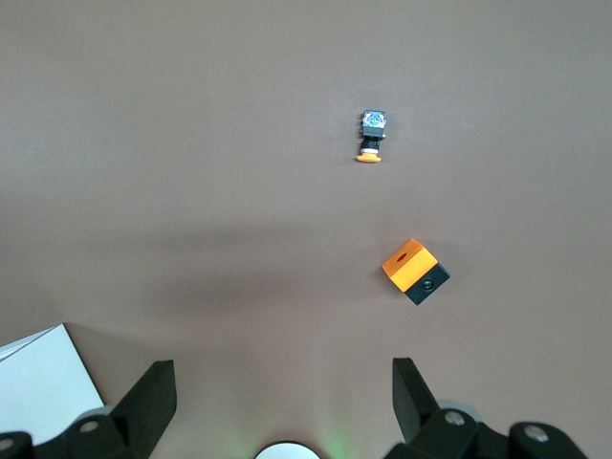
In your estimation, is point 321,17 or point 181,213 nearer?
point 321,17

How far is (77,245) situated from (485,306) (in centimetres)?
72.9

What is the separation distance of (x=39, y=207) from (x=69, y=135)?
0.139 m

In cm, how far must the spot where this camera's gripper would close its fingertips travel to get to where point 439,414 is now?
7.6

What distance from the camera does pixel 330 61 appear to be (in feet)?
1.916

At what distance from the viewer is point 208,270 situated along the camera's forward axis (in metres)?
0.651

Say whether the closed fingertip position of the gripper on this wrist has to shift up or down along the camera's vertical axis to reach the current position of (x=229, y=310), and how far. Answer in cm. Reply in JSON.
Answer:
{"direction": "down", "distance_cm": 8.3}

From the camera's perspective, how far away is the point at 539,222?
626mm

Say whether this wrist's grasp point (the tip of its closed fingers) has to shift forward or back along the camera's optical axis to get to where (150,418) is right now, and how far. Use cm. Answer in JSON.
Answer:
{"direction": "back", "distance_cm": 3.8}

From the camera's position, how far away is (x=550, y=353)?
67.0 centimetres

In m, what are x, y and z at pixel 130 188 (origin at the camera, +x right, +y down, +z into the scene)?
(-0.303, -0.072, 0.627)

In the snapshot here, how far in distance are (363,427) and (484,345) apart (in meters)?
0.275

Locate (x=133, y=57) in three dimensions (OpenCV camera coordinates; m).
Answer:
(-0.280, -0.278, 0.588)

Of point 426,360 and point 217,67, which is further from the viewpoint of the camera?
point 426,360

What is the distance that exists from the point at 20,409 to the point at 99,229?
289 millimetres

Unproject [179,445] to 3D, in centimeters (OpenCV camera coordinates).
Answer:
(-25.2, 41.9, 71.7)

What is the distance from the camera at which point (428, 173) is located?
0.614 metres

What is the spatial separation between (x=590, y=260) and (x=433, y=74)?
0.422 metres

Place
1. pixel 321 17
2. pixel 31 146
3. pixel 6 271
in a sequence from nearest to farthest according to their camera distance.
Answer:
pixel 321 17
pixel 31 146
pixel 6 271

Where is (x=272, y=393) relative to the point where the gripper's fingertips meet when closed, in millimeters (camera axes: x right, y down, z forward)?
(-57, 246, 529)

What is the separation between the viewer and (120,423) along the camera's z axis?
0.371 ft

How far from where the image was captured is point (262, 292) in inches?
25.85

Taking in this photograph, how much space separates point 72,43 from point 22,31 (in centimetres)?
7.8

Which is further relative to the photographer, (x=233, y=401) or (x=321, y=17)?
(x=233, y=401)

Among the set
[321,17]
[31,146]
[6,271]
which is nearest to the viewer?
[321,17]

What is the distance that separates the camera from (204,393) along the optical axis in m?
0.695

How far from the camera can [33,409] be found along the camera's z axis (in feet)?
1.821
